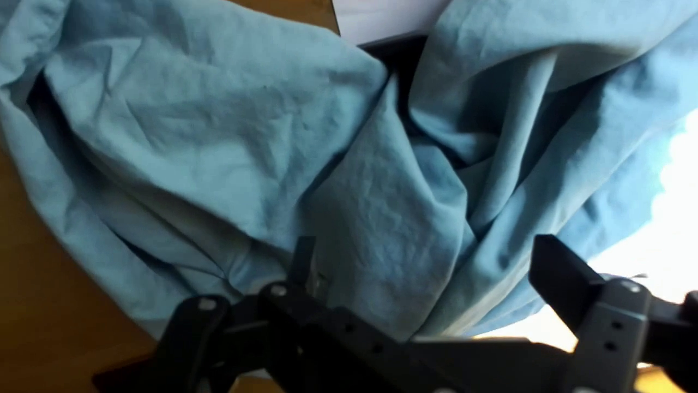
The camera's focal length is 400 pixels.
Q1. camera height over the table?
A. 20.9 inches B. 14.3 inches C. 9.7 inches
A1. C.

